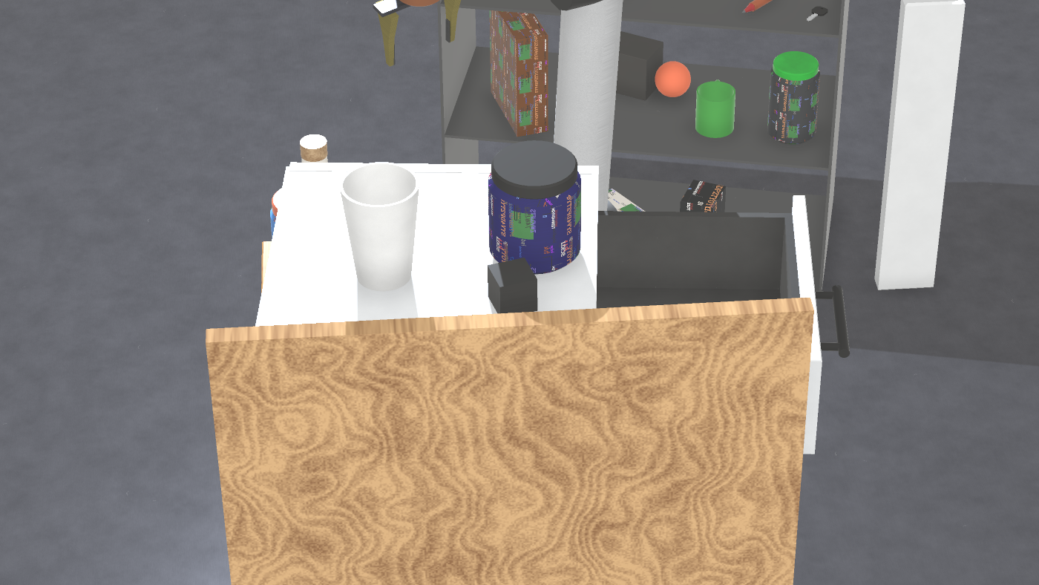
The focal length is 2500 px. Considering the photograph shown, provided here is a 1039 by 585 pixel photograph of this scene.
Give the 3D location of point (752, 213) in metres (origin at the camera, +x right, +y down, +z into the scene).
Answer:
(0.237, -0.080, 2.533)

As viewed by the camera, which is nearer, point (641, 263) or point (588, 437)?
point (588, 437)

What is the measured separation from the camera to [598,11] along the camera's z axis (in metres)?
2.71

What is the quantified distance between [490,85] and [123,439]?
38.40 inches

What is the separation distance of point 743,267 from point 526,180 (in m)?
0.33

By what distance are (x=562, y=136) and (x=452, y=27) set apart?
1.671 feet

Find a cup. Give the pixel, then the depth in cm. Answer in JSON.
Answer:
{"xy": [381, 222], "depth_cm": 231.0}

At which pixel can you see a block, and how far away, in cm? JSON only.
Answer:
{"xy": [512, 286], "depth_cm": 231.5}

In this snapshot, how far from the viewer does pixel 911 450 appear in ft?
13.97

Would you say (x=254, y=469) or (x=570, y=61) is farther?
(x=570, y=61)

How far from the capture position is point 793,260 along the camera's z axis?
2.47 meters

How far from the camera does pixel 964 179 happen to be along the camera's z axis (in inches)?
193.51

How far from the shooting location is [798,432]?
7.603 feet

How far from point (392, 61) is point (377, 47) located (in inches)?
81.96

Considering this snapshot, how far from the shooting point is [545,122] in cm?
454.1

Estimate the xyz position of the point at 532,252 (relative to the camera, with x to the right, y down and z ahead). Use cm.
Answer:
(1.2, -3.8, 236.5)

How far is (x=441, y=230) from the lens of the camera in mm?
2448

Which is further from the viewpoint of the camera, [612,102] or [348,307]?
[612,102]

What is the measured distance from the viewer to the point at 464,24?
4.65 metres
